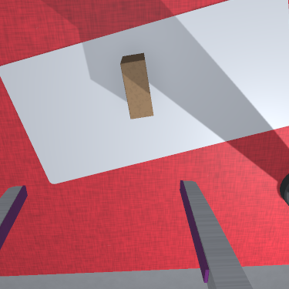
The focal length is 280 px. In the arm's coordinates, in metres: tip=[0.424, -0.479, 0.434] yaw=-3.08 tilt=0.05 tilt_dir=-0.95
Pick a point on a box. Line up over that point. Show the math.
Box: at (136, 86)
Going straight down, the gripper lands at: (129, 54)
Offset right in the image ≈ 0.013 m
Offset up in the image ≈ -0.035 m
Image right, in the arm's axes = (cos(yaw), sin(yaw)) = (cos(-3.08), sin(-3.08)) = (-0.998, -0.062)
Image up, in the arm's axes = (-sin(yaw), cos(yaw)) = (0.062, -0.998)
Move = offset right × image right + offset up × image up = 0.013 × (-0.998, -0.062) + (-0.035) × (0.062, -0.998) = (-0.015, 0.034) m
Goal = tip + move = (0.424, -0.479) + (-0.015, 0.034) = (0.409, -0.445) m
Length of the move = √((-0.015)² + 0.034²) = 0.037 m
Lined up to begin with (within 0.02 m)? 0.037 ≥ 0.02, so no
